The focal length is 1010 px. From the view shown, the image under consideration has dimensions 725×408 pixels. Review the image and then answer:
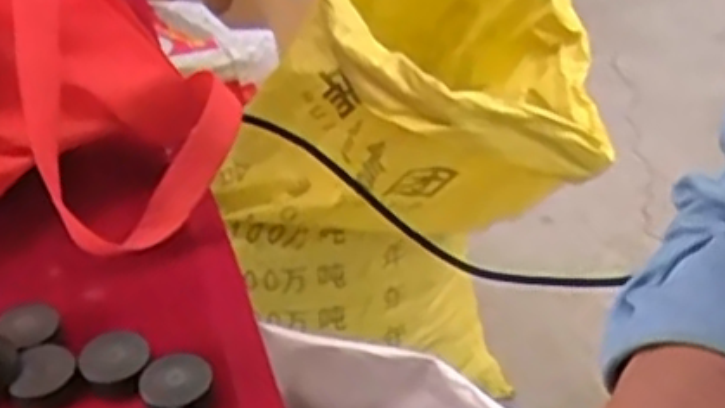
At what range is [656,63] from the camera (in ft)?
7.169

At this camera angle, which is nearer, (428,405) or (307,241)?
(428,405)

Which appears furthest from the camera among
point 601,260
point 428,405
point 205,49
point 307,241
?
point 601,260

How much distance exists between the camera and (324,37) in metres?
1.151

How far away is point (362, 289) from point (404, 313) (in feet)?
0.260

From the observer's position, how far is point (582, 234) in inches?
69.04

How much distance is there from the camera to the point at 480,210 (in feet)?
3.589

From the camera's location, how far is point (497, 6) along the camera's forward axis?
123.6cm

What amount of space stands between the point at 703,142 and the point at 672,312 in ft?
5.622

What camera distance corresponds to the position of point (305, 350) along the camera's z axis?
28.22 inches

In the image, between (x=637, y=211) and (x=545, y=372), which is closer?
(x=545, y=372)

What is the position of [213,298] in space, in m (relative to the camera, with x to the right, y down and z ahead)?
(-0.076, 0.048, 0.512)

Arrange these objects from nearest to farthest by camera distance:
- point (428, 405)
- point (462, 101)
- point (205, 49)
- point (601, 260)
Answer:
point (428, 405) < point (462, 101) < point (205, 49) < point (601, 260)

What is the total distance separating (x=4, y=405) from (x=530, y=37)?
0.850m

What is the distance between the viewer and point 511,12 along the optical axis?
3.831ft

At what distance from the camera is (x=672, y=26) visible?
7.427 feet

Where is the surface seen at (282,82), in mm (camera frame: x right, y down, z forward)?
(-92, -141, 1155)

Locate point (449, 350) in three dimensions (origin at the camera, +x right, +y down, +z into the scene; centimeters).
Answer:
(11.6, 19.6, 136.5)

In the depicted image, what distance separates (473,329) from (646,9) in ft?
3.969

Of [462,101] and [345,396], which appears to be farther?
[462,101]

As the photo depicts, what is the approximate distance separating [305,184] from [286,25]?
36.14 inches

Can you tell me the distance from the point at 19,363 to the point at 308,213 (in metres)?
0.715

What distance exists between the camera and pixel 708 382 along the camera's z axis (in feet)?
1.098
